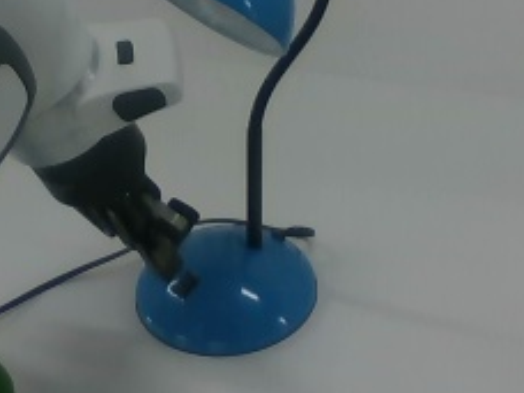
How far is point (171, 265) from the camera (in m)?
0.999
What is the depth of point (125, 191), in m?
0.909
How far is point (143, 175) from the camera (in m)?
0.916
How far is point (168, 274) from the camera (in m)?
1.010
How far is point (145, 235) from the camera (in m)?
0.967
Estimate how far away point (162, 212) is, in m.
0.924
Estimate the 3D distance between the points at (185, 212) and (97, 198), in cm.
6.3
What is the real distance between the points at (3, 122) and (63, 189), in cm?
13.4
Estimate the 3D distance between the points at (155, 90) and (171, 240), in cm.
12.2
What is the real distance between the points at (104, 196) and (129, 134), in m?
0.044
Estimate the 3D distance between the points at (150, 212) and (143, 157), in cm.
3.8
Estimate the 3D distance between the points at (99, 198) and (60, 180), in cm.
3.0
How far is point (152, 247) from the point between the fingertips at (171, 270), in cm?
5.2
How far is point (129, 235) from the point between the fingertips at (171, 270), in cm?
7.8
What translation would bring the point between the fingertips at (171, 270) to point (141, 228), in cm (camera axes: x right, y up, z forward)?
-2.4, 3.6, -6.7
